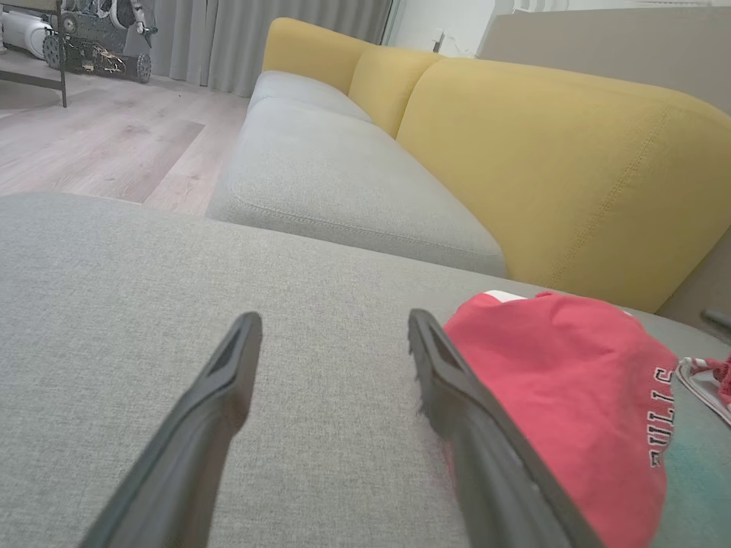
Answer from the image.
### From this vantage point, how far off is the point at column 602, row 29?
I'd estimate 111.2 cm.

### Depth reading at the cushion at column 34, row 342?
Its depth is about 20.1 cm.

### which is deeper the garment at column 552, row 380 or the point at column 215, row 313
I think the point at column 215, row 313.

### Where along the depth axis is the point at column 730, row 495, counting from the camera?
Estimated at 27.7 cm.

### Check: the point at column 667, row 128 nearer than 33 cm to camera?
No.

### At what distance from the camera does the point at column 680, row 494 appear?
Maybe 26.2 cm.

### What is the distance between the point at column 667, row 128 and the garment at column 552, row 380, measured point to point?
Roughly 59.7 cm.

